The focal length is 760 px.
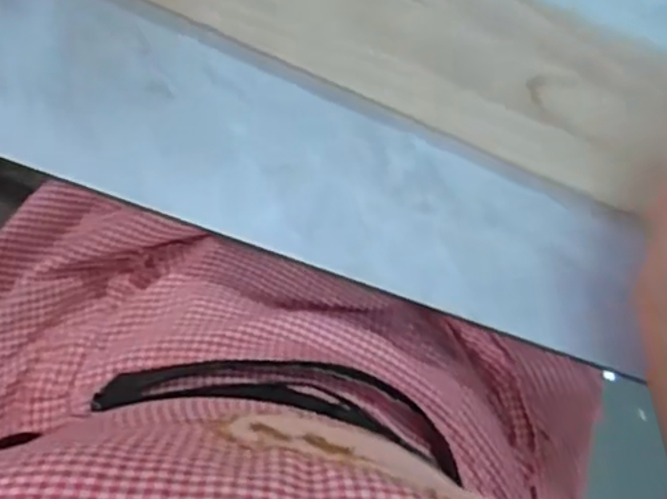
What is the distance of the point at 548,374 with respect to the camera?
0.481 m

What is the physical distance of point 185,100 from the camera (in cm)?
37.6

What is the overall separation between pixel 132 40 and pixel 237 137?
7.3 cm

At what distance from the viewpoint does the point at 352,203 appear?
38.9 cm

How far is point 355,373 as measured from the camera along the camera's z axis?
0.392 m

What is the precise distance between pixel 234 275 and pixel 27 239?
12.7cm

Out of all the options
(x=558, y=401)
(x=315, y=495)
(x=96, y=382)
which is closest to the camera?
(x=315, y=495)

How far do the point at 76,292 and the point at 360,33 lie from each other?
20.9 centimetres

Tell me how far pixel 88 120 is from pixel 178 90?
0.047m

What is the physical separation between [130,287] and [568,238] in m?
0.230

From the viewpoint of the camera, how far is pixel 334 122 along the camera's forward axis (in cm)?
38.4

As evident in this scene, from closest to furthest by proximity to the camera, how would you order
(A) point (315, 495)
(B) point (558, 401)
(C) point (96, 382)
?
1. (A) point (315, 495)
2. (C) point (96, 382)
3. (B) point (558, 401)

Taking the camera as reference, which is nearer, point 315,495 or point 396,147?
point 315,495

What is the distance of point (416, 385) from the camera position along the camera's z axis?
1.350ft

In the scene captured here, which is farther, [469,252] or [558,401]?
[558,401]

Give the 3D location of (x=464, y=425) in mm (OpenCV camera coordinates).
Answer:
(68, 90, 418)

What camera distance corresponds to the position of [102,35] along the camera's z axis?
0.375 m

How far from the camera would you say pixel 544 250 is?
1.291 feet

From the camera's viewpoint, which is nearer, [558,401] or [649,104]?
[649,104]

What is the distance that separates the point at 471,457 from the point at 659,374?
10.7 centimetres

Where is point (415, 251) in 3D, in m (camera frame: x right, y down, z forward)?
(0.041, 0.000, 0.392)

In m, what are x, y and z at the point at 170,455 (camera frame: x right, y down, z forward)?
(-0.043, 0.054, 0.215)

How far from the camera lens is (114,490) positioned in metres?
0.195
